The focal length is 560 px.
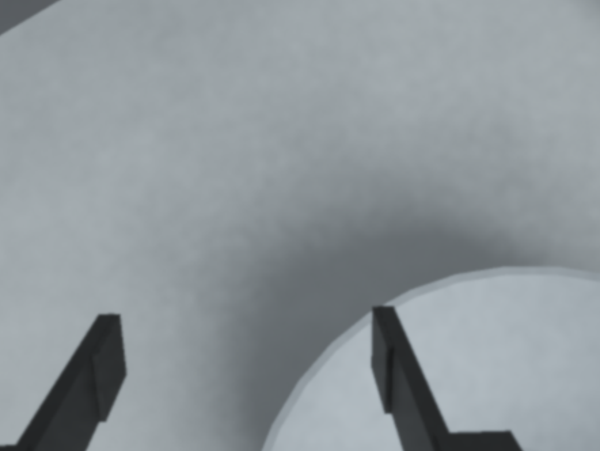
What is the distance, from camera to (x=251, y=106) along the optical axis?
0.316 m

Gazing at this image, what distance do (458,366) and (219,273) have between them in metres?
0.121

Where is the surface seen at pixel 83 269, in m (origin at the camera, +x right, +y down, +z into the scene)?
(-0.116, 0.023, 0.297)

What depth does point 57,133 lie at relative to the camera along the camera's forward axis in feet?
1.094

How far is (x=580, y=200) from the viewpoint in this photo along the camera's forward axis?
265 millimetres

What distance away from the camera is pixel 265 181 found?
0.975ft

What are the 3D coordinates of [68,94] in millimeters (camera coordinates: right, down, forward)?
(-146, -83, 344)

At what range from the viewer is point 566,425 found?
0.747 feet

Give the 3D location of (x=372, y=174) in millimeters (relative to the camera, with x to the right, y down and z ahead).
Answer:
(37, -26, 288)

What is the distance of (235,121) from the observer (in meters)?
0.314

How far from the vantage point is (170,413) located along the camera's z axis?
0.262 metres

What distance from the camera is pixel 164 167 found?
0.311 metres

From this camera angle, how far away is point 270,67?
0.324 meters
